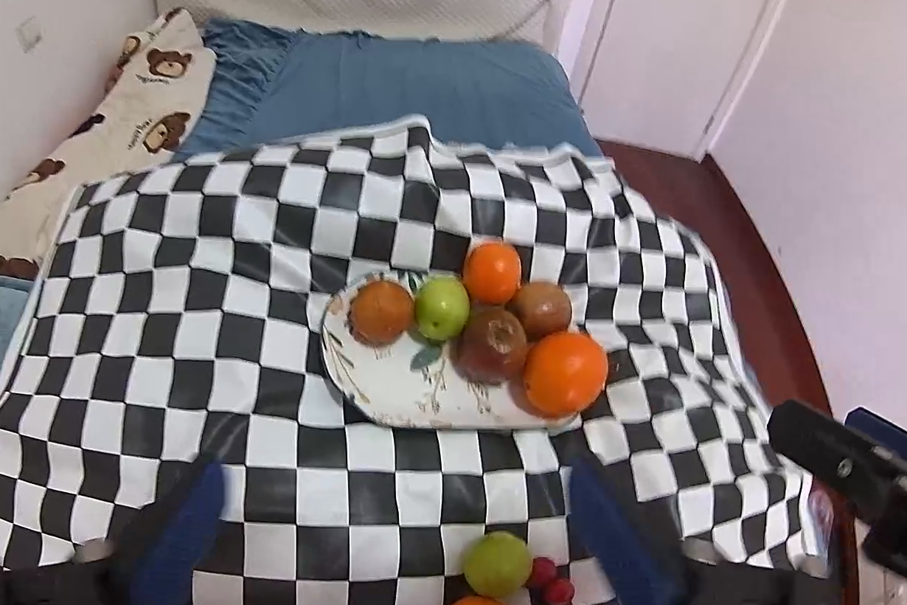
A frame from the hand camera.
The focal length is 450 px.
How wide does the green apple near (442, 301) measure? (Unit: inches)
Around 1.9 in, I'd say.
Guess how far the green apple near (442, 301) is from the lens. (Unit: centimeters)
Around 40.0 cm.
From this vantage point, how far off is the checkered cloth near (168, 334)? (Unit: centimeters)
Depth: 35.6 cm.
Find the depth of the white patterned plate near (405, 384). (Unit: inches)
That's 15.9 in.
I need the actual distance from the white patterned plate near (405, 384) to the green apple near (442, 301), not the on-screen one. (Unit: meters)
They're about 0.081 m apart.
